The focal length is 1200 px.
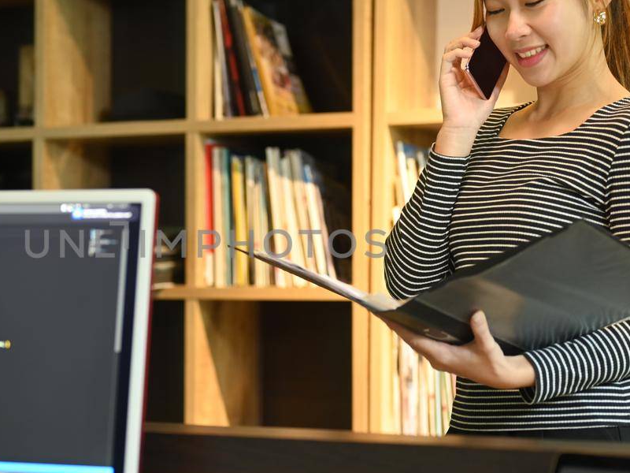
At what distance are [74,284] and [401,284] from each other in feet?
2.21

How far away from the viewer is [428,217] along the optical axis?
1.69m

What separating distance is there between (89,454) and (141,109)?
210 centimetres

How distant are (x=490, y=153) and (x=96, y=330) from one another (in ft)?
2.55

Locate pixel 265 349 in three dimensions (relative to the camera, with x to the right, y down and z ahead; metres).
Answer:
(-0.14, 0.31, 3.31)

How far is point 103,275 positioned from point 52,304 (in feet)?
0.20

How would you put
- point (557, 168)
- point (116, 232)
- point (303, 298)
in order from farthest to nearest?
point (303, 298)
point (557, 168)
point (116, 232)

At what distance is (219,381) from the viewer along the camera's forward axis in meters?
3.09

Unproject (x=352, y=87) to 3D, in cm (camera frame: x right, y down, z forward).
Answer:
(10, -39, 313)

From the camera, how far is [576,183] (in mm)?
1597

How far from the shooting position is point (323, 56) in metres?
3.25

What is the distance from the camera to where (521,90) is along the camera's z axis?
117 inches

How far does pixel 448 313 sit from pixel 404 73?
5.63 ft

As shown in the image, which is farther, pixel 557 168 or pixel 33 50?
pixel 33 50

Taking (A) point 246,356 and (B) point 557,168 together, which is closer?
(B) point 557,168

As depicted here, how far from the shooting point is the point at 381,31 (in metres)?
2.83

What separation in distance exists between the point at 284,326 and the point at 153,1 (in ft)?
3.29

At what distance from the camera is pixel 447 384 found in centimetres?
288

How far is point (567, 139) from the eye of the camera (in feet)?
5.40

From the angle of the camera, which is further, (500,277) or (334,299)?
(334,299)

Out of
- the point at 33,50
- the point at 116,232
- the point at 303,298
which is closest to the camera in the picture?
the point at 116,232

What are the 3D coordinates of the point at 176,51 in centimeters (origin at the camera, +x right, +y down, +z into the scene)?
(-39, -53, 340)

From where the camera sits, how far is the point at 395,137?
9.52 ft
